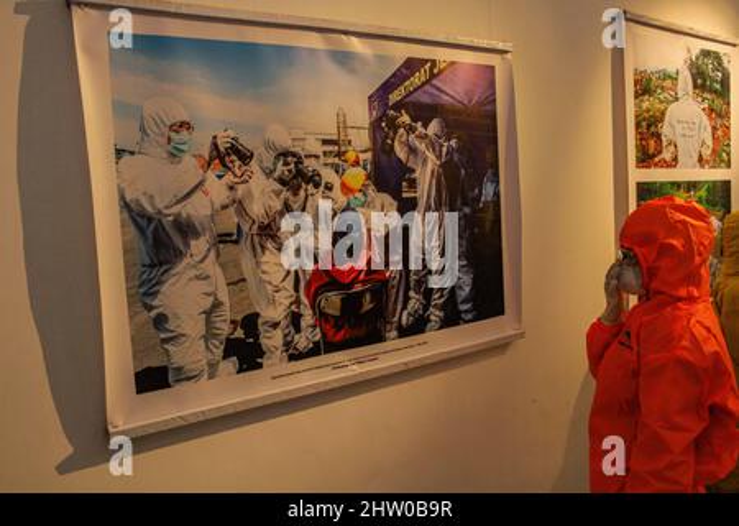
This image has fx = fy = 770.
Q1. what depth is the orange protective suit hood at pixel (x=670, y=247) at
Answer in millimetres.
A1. 1958 millimetres.

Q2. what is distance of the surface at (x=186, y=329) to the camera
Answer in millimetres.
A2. 1953 millimetres.

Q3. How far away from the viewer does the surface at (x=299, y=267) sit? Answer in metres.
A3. 2.112 metres.

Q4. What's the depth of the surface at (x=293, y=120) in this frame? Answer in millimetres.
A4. 2075 millimetres.

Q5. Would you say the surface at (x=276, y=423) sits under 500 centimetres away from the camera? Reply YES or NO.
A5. YES.

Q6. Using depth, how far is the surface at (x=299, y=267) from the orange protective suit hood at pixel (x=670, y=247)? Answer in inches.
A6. 38.1 inches.

